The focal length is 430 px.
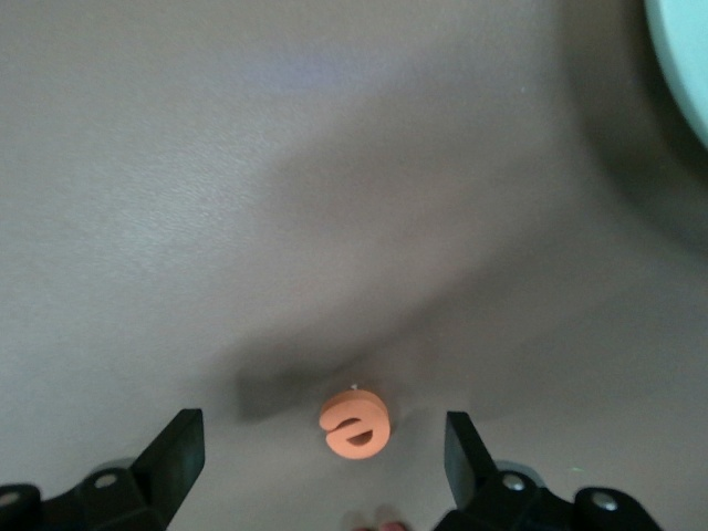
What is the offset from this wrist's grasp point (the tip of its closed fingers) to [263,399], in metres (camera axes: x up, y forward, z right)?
(0.008, 0.003, -0.025)

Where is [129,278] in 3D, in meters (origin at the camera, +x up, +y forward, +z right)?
(-0.004, 0.157, -0.084)

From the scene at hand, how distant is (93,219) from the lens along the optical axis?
15.2cm

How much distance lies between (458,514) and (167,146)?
0.457 ft

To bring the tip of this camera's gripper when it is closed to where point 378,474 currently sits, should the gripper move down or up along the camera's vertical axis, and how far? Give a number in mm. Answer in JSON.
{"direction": "down", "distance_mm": 24}

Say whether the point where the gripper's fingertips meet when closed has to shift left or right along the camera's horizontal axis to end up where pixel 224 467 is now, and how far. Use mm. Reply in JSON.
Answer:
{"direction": "left", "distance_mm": 43}

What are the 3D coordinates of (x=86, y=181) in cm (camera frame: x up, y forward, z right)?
(3.0, 14.9, -9.5)

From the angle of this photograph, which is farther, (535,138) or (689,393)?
(689,393)

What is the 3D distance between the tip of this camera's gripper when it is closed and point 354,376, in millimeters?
20

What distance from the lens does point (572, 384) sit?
0.536 ft

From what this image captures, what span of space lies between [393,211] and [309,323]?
0.05 meters

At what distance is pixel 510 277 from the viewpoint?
15.4cm

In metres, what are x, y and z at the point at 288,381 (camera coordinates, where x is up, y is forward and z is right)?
(-0.044, 0.165, -0.026)

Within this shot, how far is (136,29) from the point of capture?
138 mm

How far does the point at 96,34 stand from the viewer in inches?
5.47

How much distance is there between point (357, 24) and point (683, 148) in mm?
116

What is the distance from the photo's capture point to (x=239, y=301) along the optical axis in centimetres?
15.8

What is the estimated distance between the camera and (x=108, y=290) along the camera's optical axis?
15.8cm

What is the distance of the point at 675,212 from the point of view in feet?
0.48

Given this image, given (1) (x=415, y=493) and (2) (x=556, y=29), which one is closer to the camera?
(2) (x=556, y=29)

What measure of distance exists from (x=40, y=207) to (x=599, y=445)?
0.23 meters

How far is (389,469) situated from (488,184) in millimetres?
118

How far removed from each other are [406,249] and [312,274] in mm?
35

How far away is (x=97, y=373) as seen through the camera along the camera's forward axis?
0.17 metres

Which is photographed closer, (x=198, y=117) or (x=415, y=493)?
(x=198, y=117)
